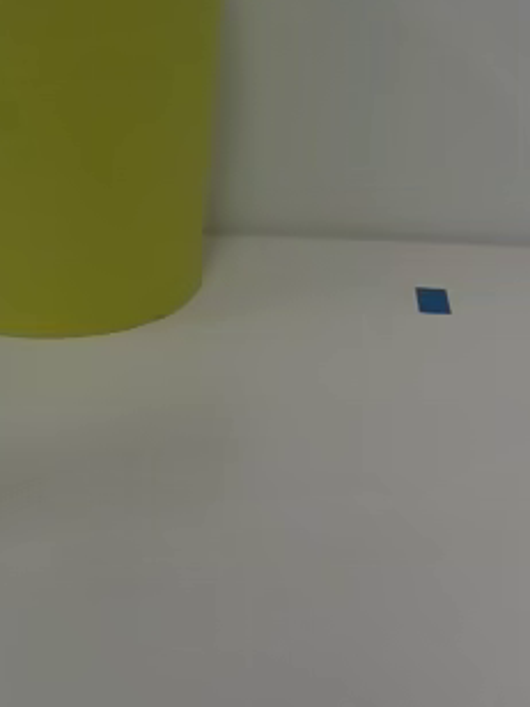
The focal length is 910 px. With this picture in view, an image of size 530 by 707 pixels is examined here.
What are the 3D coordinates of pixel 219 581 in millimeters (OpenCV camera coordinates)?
(-16, 81, 314)

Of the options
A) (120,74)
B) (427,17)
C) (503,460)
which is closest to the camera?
(503,460)

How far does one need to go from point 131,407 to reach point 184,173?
0.134 meters

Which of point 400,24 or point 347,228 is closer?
point 400,24

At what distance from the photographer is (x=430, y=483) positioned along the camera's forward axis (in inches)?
14.67

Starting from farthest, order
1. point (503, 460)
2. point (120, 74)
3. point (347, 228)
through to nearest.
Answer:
point (347, 228), point (120, 74), point (503, 460)

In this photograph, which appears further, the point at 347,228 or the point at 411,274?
the point at 347,228

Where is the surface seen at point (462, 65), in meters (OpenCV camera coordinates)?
(0.125, -0.180, 0.588)

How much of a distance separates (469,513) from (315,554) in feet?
0.225

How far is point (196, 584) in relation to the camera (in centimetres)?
31.2

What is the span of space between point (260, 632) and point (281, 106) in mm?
400

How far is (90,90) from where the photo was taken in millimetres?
427

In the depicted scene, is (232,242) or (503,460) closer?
(503,460)

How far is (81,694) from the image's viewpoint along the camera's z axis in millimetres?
266

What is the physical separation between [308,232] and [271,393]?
22.8 cm

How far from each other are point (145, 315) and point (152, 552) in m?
0.198

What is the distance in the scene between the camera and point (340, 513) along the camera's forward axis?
35.3 centimetres

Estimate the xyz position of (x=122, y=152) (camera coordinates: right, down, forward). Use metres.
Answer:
(-0.067, -0.094, 0.448)

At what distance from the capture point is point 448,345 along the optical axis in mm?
491

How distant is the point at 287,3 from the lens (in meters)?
0.578

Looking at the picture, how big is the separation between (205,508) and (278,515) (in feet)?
0.096

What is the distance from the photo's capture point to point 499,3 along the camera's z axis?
1.879 feet

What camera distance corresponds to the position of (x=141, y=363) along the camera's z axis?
1.514ft
